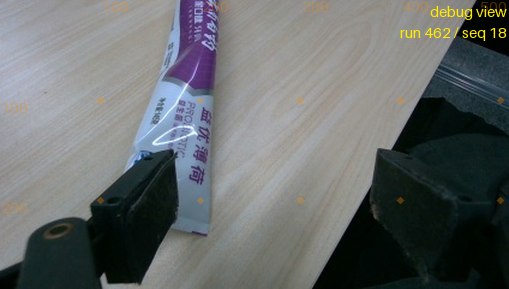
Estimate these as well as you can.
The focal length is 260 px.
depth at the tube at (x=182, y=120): 12.3 centimetres
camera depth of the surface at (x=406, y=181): 7.6 centimetres
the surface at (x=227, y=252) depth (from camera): 11.8 centimetres
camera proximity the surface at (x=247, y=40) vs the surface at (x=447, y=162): the surface at (x=247, y=40)
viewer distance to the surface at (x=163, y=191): 8.1 centimetres
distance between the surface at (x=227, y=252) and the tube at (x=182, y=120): 6.4 centimetres
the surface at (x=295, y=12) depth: 21.4 centimetres
